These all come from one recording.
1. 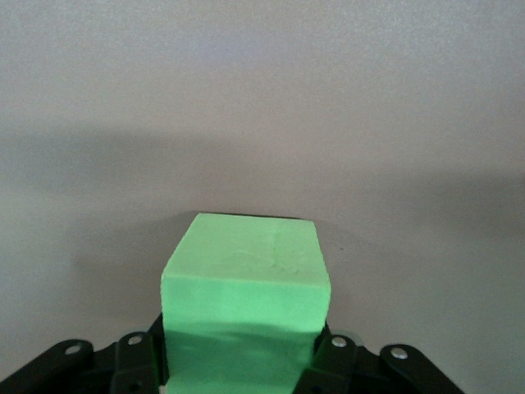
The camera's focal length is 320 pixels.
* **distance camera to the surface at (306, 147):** 15.9 cm
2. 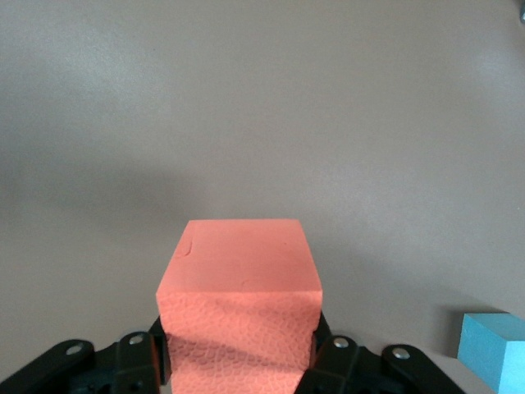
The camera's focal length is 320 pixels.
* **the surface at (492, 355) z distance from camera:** 32.7 cm
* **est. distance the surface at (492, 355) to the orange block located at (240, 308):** 34.4 cm
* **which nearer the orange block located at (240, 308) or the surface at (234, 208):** The orange block located at (240, 308)
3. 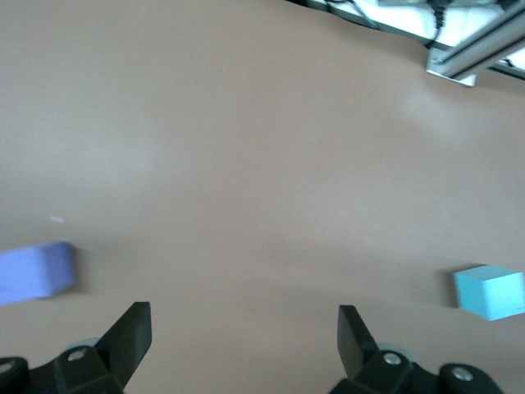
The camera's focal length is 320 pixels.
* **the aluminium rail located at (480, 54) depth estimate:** 41.5 cm
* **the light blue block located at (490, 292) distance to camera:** 44.9 cm
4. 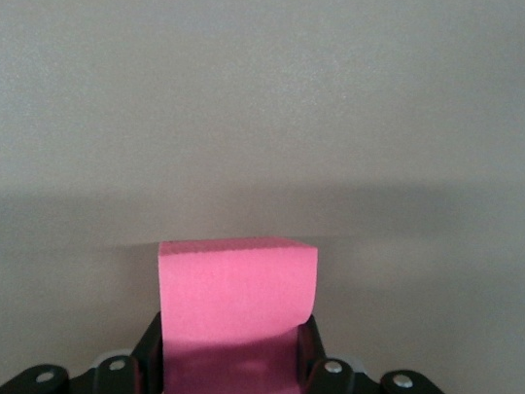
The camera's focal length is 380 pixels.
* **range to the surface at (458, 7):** 20.0 cm
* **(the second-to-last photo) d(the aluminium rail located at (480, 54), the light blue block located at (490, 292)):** 32.8 cm
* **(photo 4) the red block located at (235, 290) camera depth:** 13.5 cm
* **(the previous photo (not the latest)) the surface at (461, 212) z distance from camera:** 50.8 cm
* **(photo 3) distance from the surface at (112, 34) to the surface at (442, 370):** 52.6 cm
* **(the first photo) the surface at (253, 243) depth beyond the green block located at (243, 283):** 2.6 cm
